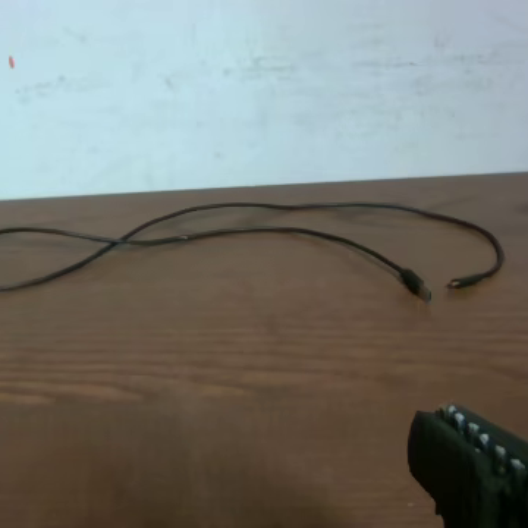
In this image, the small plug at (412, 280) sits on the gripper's right.
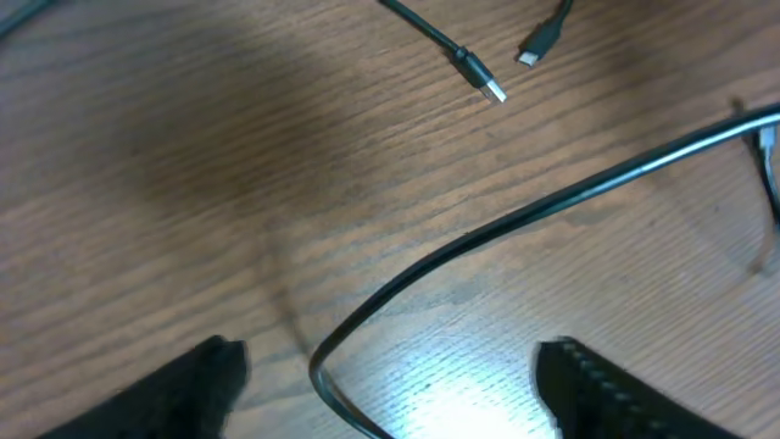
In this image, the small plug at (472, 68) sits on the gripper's right.
